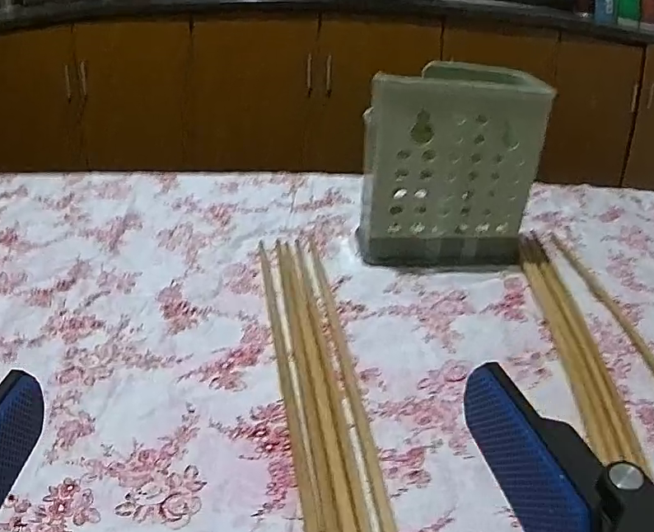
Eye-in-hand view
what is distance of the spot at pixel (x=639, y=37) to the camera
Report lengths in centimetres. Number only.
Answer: 141.7
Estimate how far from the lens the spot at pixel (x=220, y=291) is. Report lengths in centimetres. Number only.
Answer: 34.3
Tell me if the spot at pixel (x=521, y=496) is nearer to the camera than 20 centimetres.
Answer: Yes
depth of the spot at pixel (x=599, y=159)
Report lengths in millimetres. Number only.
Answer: 1645
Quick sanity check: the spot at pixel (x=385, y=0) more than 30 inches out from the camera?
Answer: Yes
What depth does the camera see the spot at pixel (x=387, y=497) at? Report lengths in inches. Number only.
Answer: 8.5
